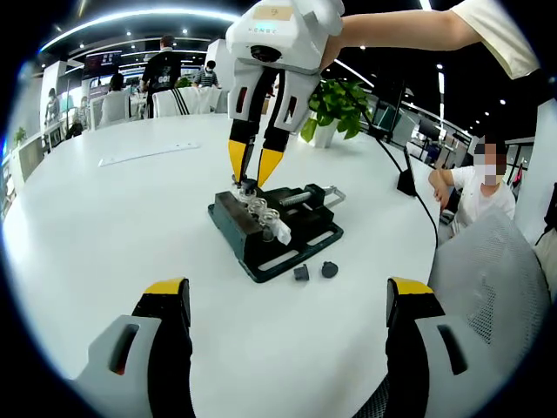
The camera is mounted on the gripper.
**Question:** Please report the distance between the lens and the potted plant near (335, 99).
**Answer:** Roughly 54.6 cm from the viewpoint.

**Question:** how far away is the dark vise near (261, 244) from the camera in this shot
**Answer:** About 18.6 cm from the camera.

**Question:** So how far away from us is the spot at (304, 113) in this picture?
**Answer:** Maybe 15.7 cm.

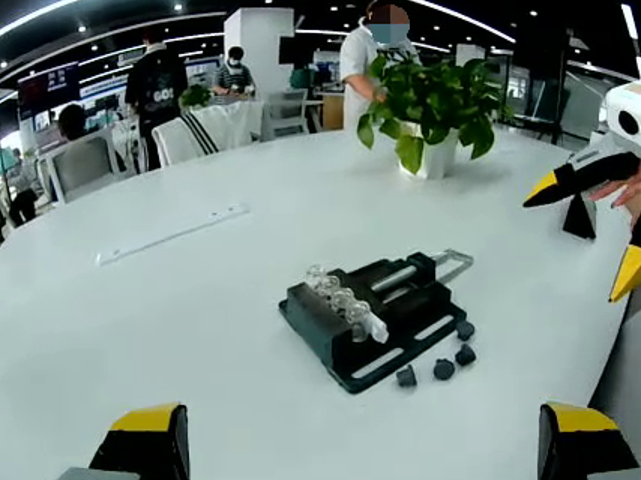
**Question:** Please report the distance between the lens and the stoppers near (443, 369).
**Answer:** Roughly 23.5 cm from the viewpoint.

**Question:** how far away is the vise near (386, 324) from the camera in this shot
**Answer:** About 26.6 cm from the camera.

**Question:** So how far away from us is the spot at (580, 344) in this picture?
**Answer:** Maybe 24.2 cm.

